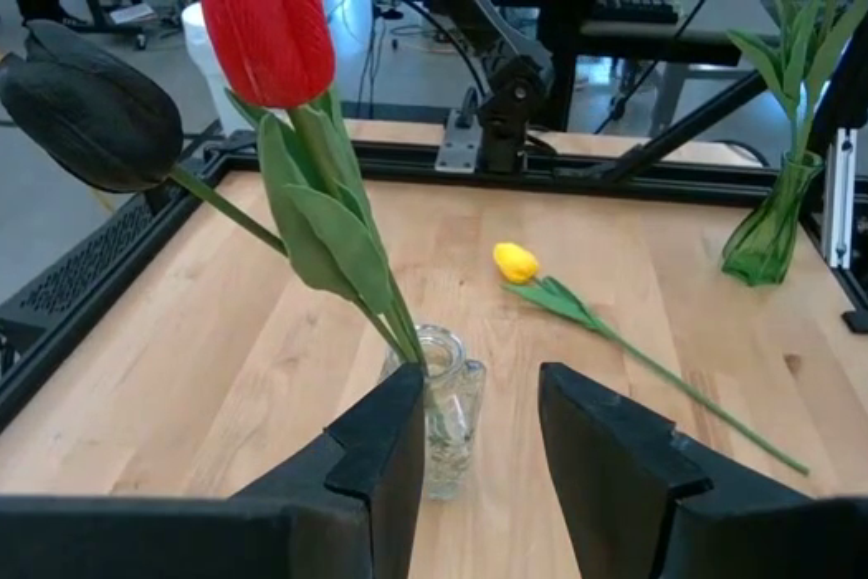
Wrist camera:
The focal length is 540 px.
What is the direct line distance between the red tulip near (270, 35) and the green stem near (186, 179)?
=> The distance is about 0.053 meters.
